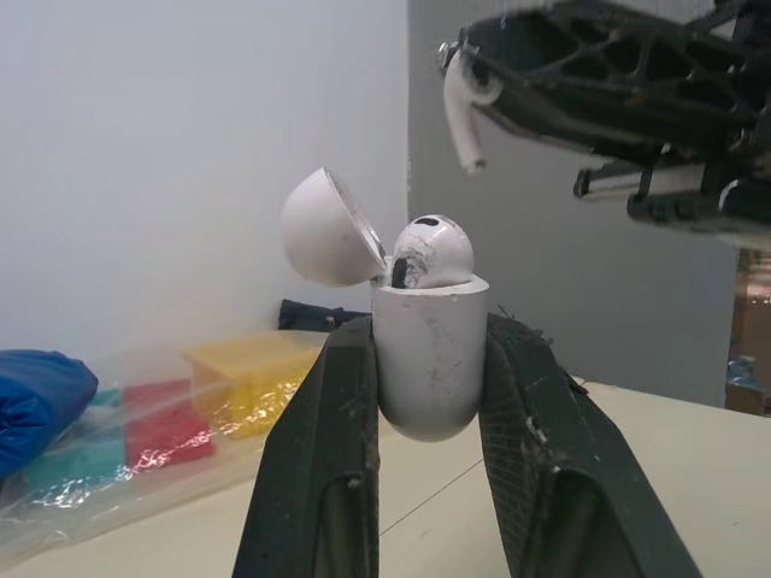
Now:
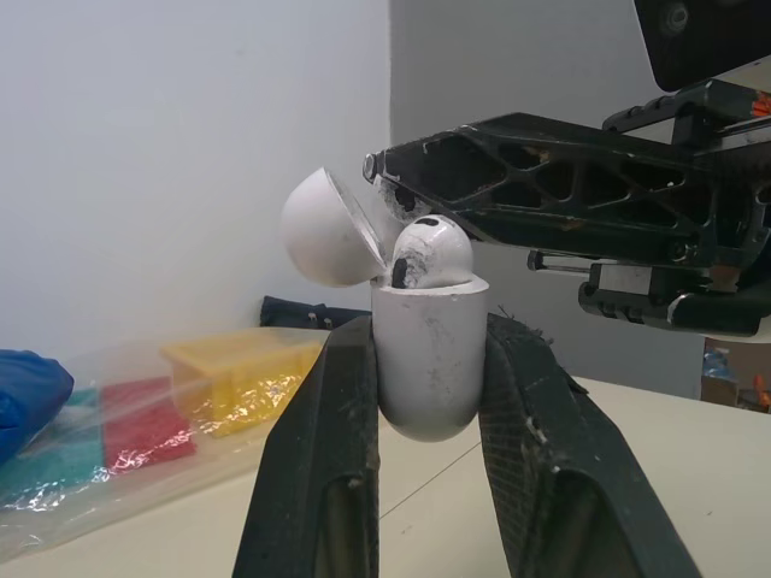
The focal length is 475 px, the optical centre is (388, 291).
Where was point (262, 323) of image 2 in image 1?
[280, 326]
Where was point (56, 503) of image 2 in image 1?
[81, 500]
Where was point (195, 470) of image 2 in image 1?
[215, 470]
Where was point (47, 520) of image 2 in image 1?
[73, 517]
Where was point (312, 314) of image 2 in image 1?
[330, 318]
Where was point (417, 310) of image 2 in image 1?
moved
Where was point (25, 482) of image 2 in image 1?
[52, 479]
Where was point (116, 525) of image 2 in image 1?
[138, 523]
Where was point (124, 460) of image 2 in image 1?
[147, 459]
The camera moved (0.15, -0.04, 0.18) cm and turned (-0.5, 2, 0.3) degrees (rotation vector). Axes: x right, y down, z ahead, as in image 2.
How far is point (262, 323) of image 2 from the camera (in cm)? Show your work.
Same point in image 1: (280, 326)
Lens distortion: small
Without the rotation = (280, 326) rotated by (0.5, -2, -0.3) degrees = (263, 323)
Shift in x = 263 - 262 = 1 px, too small to triangulate
Depth by eye: about 73.6 cm
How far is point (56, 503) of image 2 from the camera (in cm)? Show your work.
Same point in image 1: (81, 500)
Lens distortion: small
Without the rotation = (81, 500) rotated by (0.5, -2, -0.3) degrees = (59, 502)
Shift in x = 59 - 56 = 3 px, too small to triangulate
Depth by eye: about 33.2 cm
